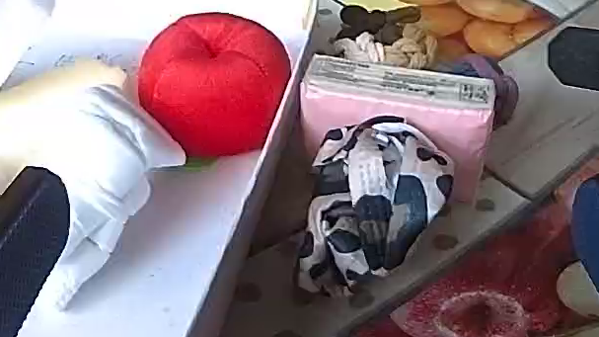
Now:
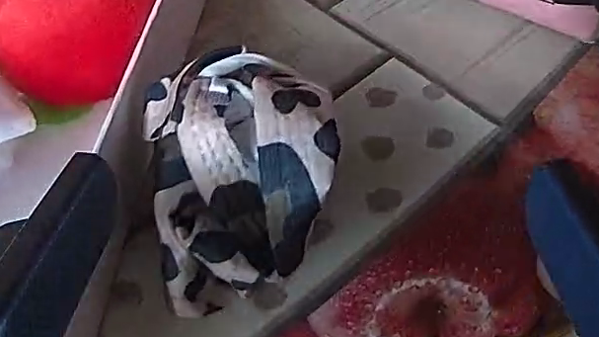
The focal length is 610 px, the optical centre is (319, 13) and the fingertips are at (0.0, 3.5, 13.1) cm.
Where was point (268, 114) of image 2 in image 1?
[412, 159]
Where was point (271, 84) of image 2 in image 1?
[417, 143]
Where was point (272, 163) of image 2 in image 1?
[405, 188]
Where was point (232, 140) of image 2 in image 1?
[383, 169]
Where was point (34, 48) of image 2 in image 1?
[191, 104]
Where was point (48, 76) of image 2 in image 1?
[202, 127]
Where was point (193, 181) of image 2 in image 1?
[348, 191]
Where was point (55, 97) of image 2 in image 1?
[199, 145]
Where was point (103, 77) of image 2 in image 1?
[247, 135]
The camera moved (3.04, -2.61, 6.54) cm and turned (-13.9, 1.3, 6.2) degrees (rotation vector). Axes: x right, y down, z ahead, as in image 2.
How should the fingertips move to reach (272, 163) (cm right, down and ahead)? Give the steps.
Match in image 1: (405, 188)
Lens distortion: small
With the camera's turn undone = (405, 188) rotated by (13.9, -1.3, -6.2) degrees = (398, 26)
Shift in y = 26 - 163 = -137 px
Pixels from centre = 26 - 13 = 13 px
Depth = (focal length × move down - pixels from centre × move ahead) / shift = (610 × (-2.61) - 13 × 6.54) / (-137) = (-1592.1 - 85.02) / (-137) = -1677.12 / (-137) = 12.2 cm
Right of the camera = (x - centre x) × depth / focal length = (272 - 319) × 12.2 / 610 = -0.9 cm
Down from the camera = (y - centre y) × depth / focal length = (163 - 13) × 12.2 / 610 = 3.0 cm
Offset = (right, down, depth) - fingertips = (-0.9, 3.0, 12.2) - (0.0, 3.5, 13.1) = (-0.9, -0.5, -0.9) cm
Between the fingers? yes
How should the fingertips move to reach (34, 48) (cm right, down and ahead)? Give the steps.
Match in image 1: (191, 104)
Lens distortion: too large to triangulate
Depth by eye ≈ 16.9 cm
Right of the camera ≈ -8.6 cm
Down from the camera ≈ 1.1 cm
Offset = (right, down, depth) - fingertips = (-8.6, 1.1, 16.9) - (0.0, 3.5, 13.1) = (-8.6, -2.4, 3.8) cm
Between the fingers? no
